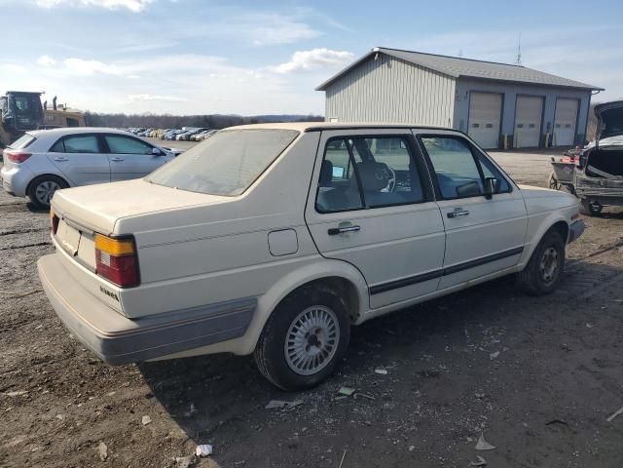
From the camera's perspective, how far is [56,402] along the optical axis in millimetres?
3223

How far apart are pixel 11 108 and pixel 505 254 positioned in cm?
2753

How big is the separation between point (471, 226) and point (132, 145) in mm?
7873

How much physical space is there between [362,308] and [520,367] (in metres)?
1.29

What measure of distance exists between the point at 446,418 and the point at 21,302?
410 centimetres

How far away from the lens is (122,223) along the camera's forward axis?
2611 mm

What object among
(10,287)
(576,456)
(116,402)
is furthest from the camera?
(10,287)

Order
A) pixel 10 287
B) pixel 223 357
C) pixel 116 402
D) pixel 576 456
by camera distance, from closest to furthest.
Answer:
pixel 576 456 → pixel 116 402 → pixel 223 357 → pixel 10 287

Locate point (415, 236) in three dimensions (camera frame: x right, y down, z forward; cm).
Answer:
(78, 2, 373)

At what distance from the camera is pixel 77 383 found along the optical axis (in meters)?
3.44

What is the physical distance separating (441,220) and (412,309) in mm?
1264

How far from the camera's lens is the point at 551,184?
10.6 m

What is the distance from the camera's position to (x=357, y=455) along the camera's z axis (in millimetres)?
2744

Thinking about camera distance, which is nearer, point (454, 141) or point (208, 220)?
point (208, 220)

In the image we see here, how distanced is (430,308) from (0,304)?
4.19 meters

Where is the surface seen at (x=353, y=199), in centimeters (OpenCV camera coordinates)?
(30, -24, 349)

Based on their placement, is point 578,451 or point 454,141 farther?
point 454,141

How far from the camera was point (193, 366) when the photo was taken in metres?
3.73

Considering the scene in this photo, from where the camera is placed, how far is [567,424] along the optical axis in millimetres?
3033

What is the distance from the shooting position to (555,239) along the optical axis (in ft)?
17.0

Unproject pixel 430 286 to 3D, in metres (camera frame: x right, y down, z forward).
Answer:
(0.96, 0.42, 3.98)

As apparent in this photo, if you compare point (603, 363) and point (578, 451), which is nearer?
point (578, 451)

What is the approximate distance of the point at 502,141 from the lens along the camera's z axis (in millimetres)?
30109
